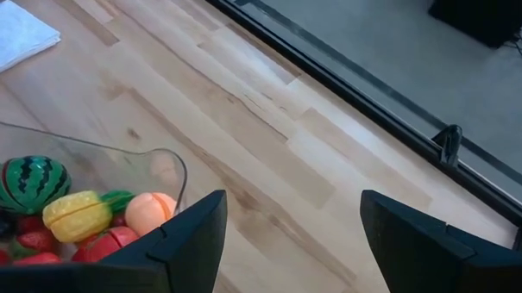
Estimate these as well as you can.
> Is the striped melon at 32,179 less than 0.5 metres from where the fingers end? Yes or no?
Yes
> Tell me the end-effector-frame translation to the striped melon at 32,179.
Left by 0.244 metres, down by 0.062 metres and forward by 0.146 metres
